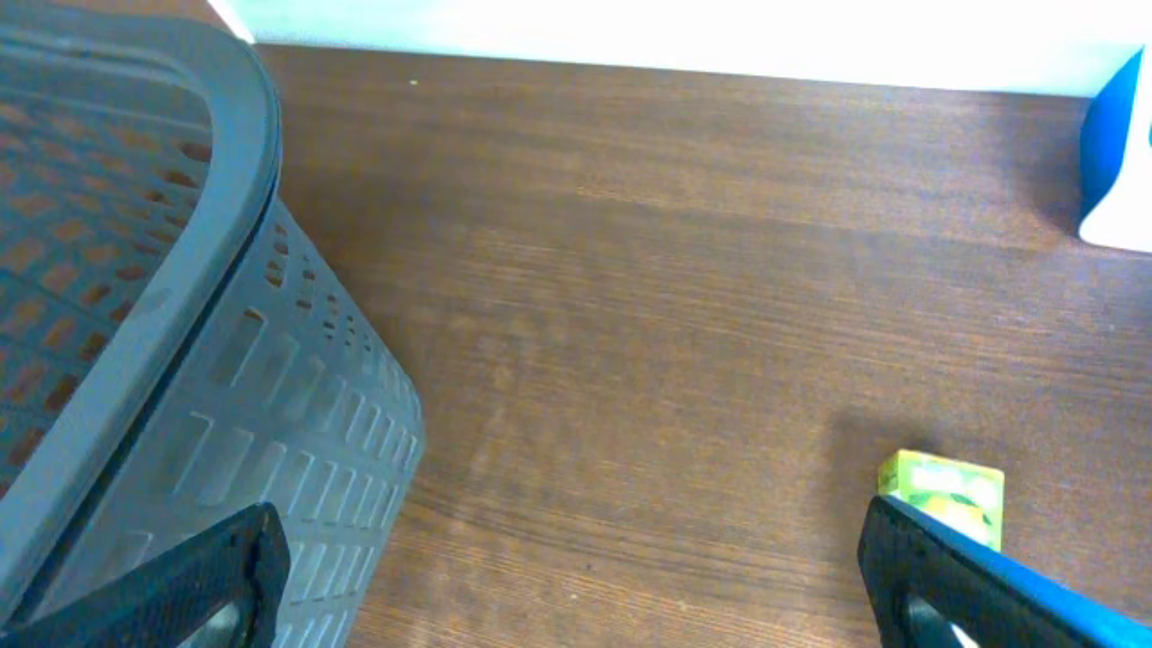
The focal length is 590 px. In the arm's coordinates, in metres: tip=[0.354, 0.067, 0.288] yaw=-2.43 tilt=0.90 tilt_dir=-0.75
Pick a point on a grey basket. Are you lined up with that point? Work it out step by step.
Grey basket: pixel (278, 422)
Spot straight below the gripper: (638, 583)
Offset right in the picture ≈ -0.125 m
Offset up in the picture ≈ 0.050 m
Picture right, in the arm's axes = (cos(yaw), sin(yaw)) = (cos(-2.43), sin(-2.43)) = (-0.757, -0.653)
Picture up, in the arm's axes = (-sin(yaw), cos(yaw)) = (0.653, -0.757)
Move = offset right · picture right + offset up · picture up = -0.125 · (-0.757, -0.653) + 0.050 · (0.653, -0.757) = (0.127, 0.044) m
Goal = tip + move = (0.354, 0.067) + (0.127, 0.044) = (0.481, 0.111) m
Length of the move = √(0.127² + 0.044²) = 0.134 m
Lined up (within 0.02 m)? 0.134 ≥ 0.02, so no
